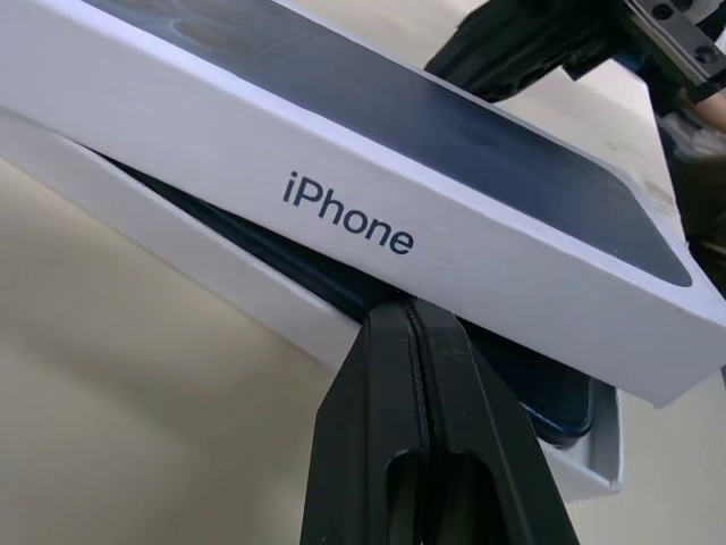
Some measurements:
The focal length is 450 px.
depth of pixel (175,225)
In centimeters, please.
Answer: Approximately 10.5 cm.
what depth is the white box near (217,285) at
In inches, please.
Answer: Approximately 4.3 in.
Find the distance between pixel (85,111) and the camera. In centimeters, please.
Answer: Approximately 9.4 cm.
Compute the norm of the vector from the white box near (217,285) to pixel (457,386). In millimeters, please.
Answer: Approximately 68 mm.
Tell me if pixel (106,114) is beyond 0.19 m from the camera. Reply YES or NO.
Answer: NO.
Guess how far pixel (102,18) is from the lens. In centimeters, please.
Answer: Approximately 8.6 cm.
